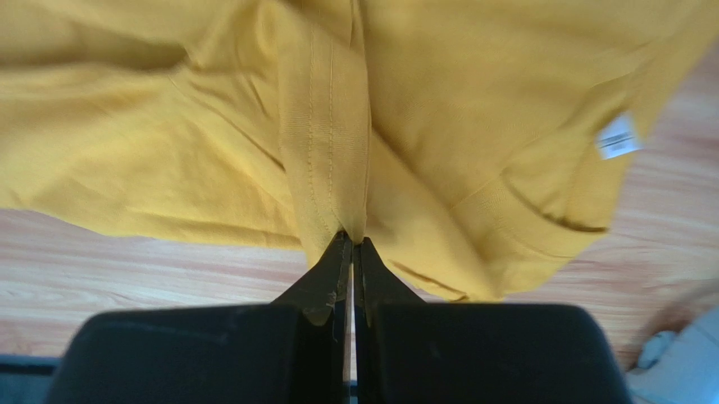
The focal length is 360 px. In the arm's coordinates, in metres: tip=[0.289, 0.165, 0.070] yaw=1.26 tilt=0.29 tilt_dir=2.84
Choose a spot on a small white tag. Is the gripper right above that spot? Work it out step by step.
Small white tag: at (618, 141)
Going straight down, the gripper lands at: (354, 174)
Gap right in the picture ~ 0.127 m
Gap up in the picture ~ 0.024 m
Picture right, in the arm's axes = (cos(yaw), sin(yaw)) = (cos(1.26), sin(1.26)) = (0.306, 0.952)
Picture up, in the arm's axes = (-sin(yaw), cos(yaw)) = (-0.952, 0.306)
Move = gap right * picture right + gap up * picture up = 0.127 * (0.306, 0.952) + 0.024 * (-0.952, 0.306) = (0.016, 0.128) m
New position = tip + move = (0.289, 0.165) + (0.016, 0.128) = (0.305, 0.293) m
Distance to move = sqrt(0.016**2 + 0.128**2) = 0.129 m
Lined up (within 0.02 m)? 0.129 >= 0.02, so no
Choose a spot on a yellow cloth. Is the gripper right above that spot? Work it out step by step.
Yellow cloth: at (193, 132)
Going straight down, the gripper lands at: (354, 174)
Gap right in the picture ~ -0.075 m
Gap up in the picture ~ 0.031 m
Picture right, in the arm's axes = (cos(yaw), sin(yaw)) = (cos(1.26), sin(1.26)) = (0.306, 0.952)
Picture up, in the arm's axes = (-sin(yaw), cos(yaw)) = (-0.952, 0.306)
Move = gap right * picture right + gap up * picture up = -0.075 * (0.306, 0.952) + 0.031 * (-0.952, 0.306) = (-0.052, -0.062) m
New position = tip + move = (0.289, 0.165) + (-0.052, -0.062) = (0.237, 0.103) m
Distance to move = sqrt((-0.052)**2 + (-0.062)**2) = 0.081 m
Lined up (within 0.02 m)? 0.081 >= 0.02, so no
